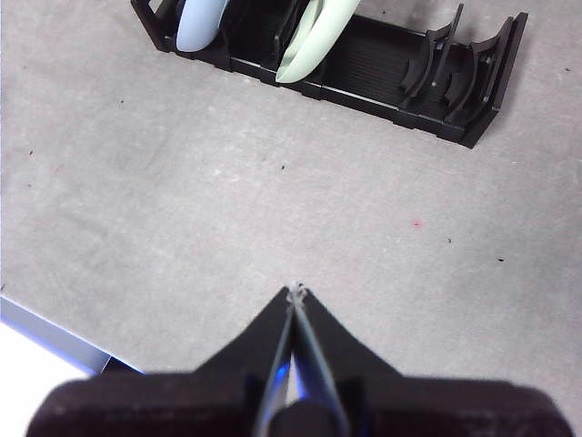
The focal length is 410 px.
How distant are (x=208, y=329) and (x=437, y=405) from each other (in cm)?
39.2

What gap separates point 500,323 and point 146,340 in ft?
1.159

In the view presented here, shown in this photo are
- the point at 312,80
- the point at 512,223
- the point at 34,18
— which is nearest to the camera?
the point at 512,223

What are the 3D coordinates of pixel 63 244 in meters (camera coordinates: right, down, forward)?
(-0.258, 0.030, 0.453)

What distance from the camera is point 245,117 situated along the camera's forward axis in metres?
0.485

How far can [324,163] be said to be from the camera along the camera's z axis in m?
0.463

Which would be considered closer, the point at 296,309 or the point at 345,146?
the point at 296,309

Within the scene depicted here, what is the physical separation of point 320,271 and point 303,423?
0.359m

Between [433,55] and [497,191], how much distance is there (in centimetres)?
16.7

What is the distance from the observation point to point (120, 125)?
49.1 centimetres

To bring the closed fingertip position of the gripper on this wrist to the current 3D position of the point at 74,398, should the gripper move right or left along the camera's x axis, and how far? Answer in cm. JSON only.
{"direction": "left", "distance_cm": 2.9}

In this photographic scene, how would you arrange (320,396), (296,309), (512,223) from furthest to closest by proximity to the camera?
1. (512,223)
2. (296,309)
3. (320,396)

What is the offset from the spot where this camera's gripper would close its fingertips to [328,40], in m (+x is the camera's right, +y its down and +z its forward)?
(0.027, -0.179, 0.223)

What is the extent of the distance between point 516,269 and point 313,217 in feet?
0.697

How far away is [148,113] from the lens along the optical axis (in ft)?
1.619

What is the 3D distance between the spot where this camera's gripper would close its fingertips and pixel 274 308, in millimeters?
24

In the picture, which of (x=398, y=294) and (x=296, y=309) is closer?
(x=296, y=309)

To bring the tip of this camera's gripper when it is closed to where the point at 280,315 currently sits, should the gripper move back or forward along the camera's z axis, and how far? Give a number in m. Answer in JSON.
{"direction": "back", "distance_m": 0.028}

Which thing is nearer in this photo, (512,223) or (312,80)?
(512,223)

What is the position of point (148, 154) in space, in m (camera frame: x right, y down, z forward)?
(-0.174, -0.073, 0.478)

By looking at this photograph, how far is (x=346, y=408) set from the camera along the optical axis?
0.222 feet

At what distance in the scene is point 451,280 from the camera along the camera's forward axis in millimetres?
418

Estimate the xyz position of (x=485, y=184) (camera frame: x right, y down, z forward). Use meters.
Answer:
(0.201, -0.035, 0.444)

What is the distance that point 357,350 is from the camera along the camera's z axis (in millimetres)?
90

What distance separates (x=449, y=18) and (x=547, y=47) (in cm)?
12.0

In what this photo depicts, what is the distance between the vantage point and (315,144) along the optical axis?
1.543 feet

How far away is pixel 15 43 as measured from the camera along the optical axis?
1.758 feet
